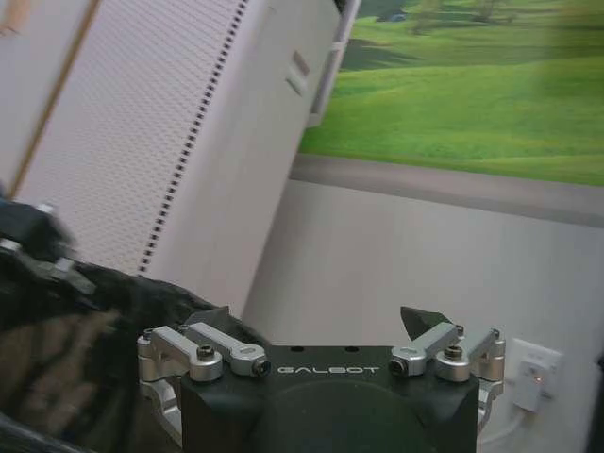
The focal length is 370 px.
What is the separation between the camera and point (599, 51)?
0.796 meters

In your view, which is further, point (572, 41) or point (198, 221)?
point (572, 41)

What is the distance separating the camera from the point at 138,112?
0.726 meters

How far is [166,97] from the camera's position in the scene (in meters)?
0.693

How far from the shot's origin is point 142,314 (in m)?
0.339

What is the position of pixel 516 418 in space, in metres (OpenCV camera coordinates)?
(0.422, 0.362, 0.700)

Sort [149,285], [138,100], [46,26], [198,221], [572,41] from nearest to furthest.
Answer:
[149,285] < [198,221] < [138,100] < [572,41] < [46,26]

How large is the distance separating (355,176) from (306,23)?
1.300ft

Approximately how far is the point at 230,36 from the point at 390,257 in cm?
59.4

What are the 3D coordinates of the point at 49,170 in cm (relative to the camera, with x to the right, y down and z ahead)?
(-56.5, -13.6, 83.9)

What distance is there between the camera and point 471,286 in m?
0.800

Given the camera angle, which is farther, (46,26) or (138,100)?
(46,26)

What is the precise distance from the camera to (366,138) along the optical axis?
1.021 metres

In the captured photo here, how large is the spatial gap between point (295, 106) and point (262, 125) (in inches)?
4.92

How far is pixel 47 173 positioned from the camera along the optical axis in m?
0.840

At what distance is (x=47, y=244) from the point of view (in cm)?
25.6

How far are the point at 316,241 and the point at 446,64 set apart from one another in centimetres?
57.9

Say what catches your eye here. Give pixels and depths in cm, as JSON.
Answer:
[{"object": "bin", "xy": [67, 321], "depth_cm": 29.9}]
